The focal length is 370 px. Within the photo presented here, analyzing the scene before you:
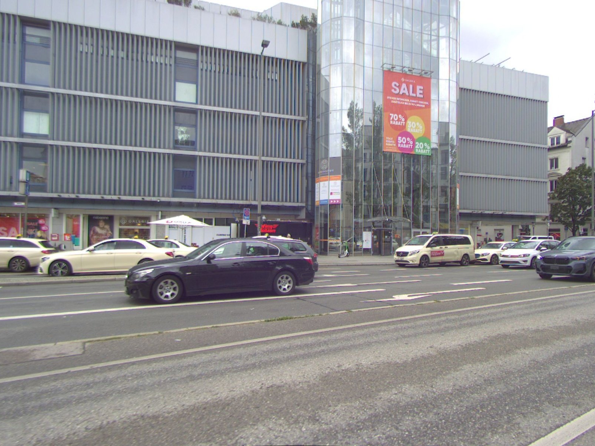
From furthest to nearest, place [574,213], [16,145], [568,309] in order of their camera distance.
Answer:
[574,213] > [16,145] > [568,309]

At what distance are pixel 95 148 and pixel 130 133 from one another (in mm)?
2934

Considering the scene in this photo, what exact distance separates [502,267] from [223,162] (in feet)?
78.8

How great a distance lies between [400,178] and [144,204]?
72.8ft

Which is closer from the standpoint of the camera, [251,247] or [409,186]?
[251,247]

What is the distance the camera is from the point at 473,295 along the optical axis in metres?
7.97

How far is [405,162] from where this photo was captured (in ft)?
106

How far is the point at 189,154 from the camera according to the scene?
3256 cm

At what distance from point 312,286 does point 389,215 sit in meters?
22.6

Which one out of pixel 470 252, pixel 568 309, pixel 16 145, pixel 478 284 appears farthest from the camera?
pixel 16 145

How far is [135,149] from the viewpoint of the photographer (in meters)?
30.5

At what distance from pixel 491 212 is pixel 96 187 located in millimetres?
41102

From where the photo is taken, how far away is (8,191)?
2845 cm

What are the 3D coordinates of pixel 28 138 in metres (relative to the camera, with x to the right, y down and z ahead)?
(-21.14, -6.37, 28.89)

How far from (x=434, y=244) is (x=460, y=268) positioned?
4.69 meters

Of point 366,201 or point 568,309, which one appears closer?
point 568,309

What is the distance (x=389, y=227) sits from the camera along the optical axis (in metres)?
31.4

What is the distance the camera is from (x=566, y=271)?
15.3 m

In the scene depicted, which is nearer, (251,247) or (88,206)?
(251,247)

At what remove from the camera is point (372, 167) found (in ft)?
117

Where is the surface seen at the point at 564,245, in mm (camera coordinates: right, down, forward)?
(10090, 825, 13758)

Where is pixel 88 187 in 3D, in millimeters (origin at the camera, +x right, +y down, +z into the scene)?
(-17123, -2756, 30104)

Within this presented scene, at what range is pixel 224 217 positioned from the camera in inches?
1367
